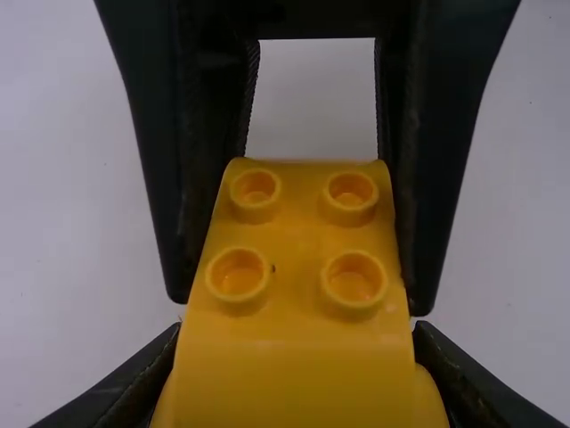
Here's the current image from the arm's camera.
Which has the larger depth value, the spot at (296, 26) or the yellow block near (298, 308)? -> the spot at (296, 26)
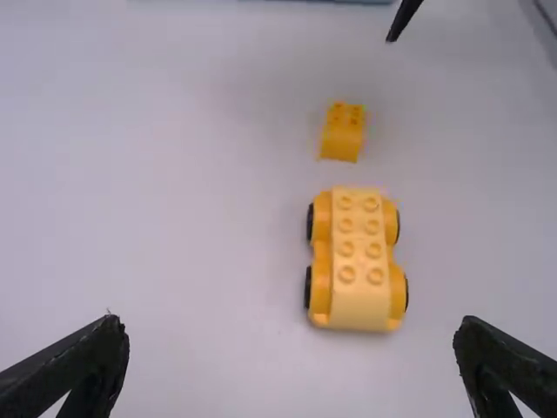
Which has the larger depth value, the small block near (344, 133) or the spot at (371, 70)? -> the spot at (371, 70)
